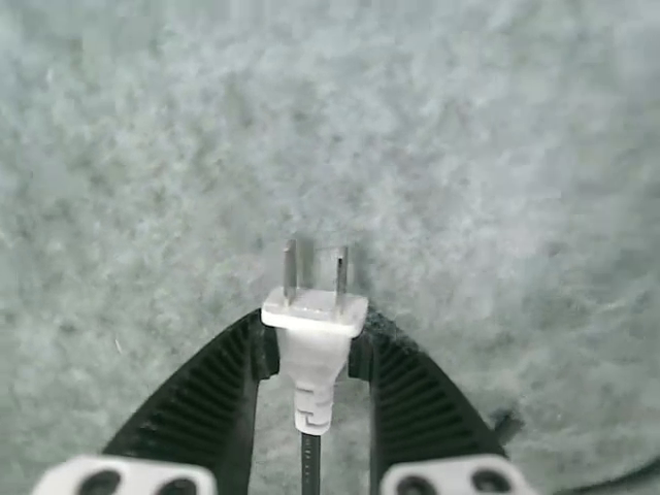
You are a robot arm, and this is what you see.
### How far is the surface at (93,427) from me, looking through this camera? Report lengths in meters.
0.150 meters

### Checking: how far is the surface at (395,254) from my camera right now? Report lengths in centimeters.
11.2 centimeters

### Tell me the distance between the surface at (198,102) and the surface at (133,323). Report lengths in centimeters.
6.5 centimeters

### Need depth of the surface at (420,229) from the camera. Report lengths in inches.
4.3 inches

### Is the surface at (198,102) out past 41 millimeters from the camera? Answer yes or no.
yes

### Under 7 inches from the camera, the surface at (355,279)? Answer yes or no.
yes

